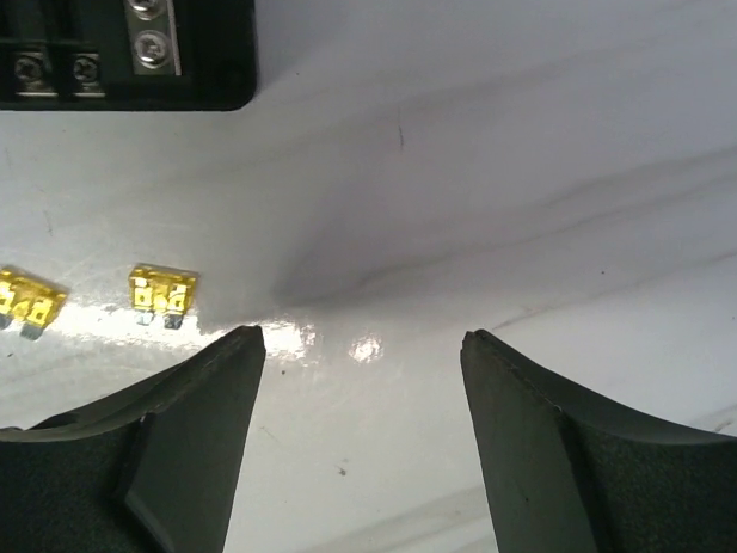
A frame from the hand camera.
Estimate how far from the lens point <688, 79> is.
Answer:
About 15.5 cm.
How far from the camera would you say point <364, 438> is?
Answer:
Looks like 18.6 cm.
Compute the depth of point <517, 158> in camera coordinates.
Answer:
15.5 cm from the camera.
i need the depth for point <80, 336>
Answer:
It's roughly 15.2 cm from the lens.
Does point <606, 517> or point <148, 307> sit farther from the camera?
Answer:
That would be point <148, 307>.
